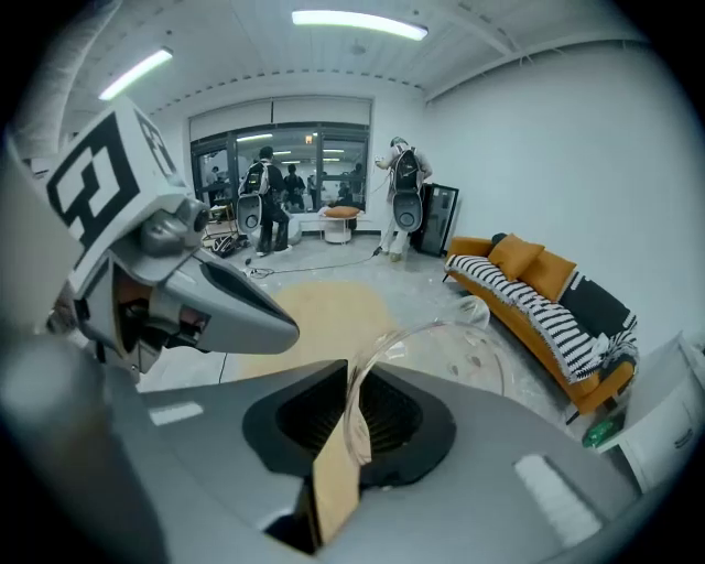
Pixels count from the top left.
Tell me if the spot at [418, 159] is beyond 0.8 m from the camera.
yes

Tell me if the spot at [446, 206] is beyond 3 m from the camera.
no

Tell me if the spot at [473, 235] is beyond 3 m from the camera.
no

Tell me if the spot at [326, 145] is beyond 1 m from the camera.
yes

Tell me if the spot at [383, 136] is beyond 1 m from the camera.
yes

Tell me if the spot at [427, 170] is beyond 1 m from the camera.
yes

